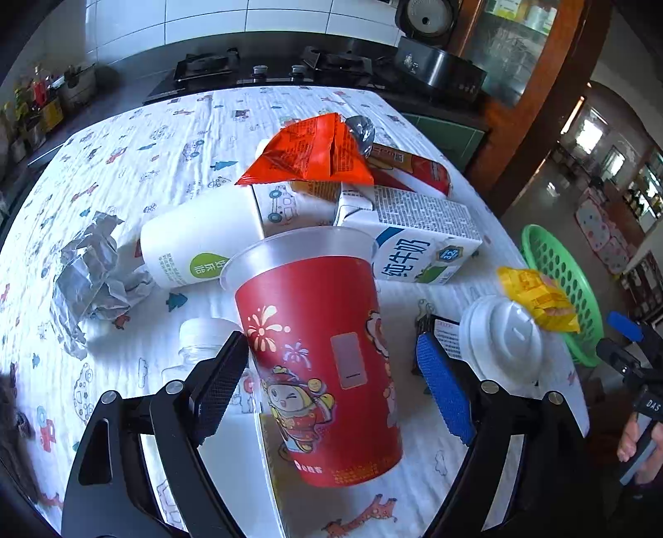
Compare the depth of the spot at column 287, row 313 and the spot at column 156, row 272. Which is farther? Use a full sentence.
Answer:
When the spot at column 287, row 313 and the spot at column 156, row 272 are compared by camera distance, the farther is the spot at column 156, row 272.
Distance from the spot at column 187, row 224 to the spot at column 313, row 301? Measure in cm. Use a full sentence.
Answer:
In the real scene, the spot at column 313, row 301 and the spot at column 187, row 224 are separated by 10.1 cm, point to point.
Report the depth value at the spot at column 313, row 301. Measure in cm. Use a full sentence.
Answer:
The estimated depth of the spot at column 313, row 301 from the camera is 10.0 cm.
